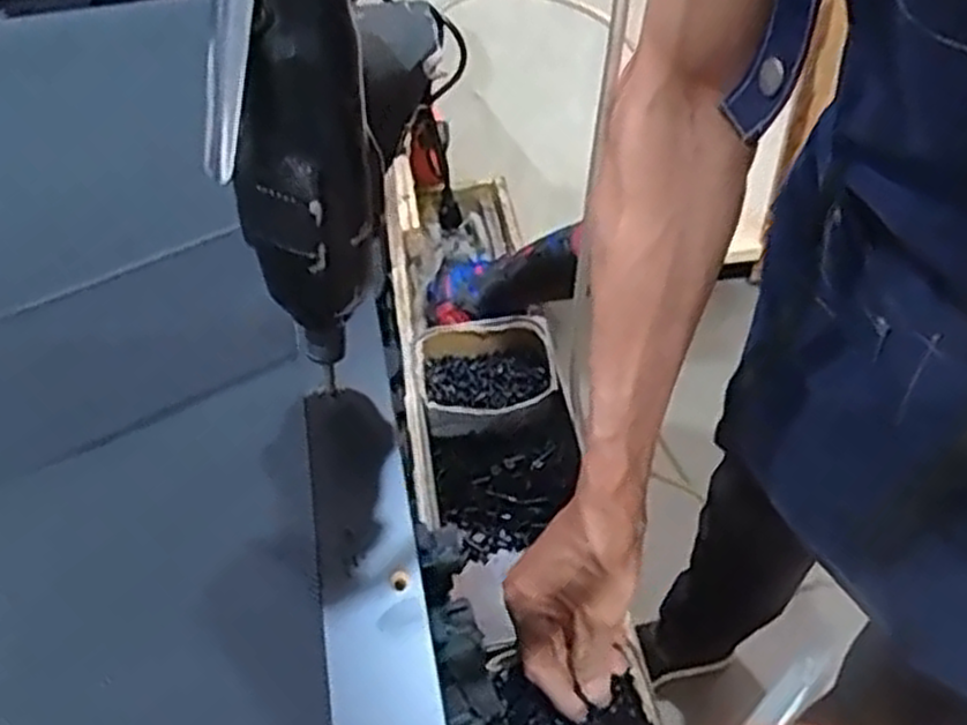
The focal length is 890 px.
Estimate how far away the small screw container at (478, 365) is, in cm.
83.8
